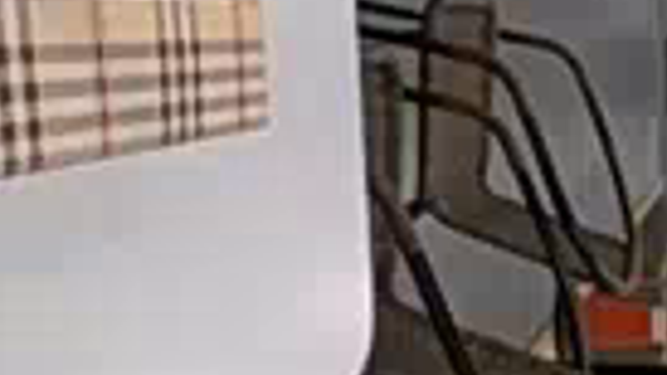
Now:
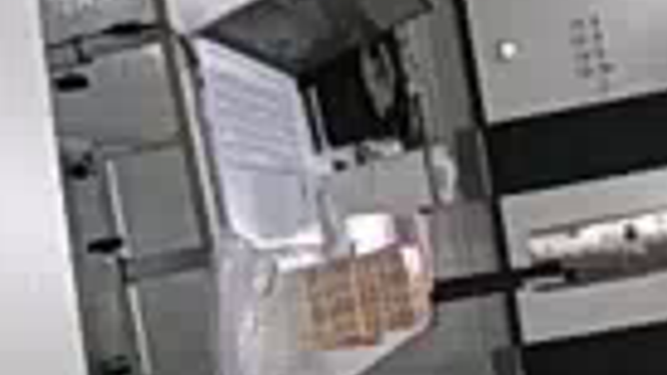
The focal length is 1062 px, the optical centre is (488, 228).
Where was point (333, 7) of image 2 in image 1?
out of view
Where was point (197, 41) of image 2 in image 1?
out of view
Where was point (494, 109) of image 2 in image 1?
out of view
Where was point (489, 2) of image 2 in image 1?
out of view
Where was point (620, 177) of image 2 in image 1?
out of view
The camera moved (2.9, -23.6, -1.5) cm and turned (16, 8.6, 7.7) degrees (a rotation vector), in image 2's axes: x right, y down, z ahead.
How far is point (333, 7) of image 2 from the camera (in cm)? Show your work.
Same point in image 1: out of view, so can't triangulate
Estimated depth ≈ 127.0 cm
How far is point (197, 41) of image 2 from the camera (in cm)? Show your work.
Same point in image 1: out of view, so can't triangulate
Estimated depth ≈ 114.6 cm
